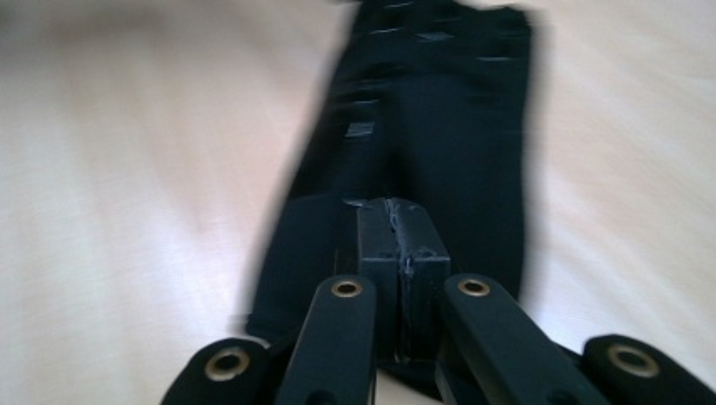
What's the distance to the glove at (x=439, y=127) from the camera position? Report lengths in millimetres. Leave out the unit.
153

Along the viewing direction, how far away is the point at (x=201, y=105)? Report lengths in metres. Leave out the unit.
0.175

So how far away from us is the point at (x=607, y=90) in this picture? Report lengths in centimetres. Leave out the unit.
17.0

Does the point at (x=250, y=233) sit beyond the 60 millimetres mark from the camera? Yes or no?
yes

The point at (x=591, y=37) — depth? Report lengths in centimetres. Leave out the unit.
18.8

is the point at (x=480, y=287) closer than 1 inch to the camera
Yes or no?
no

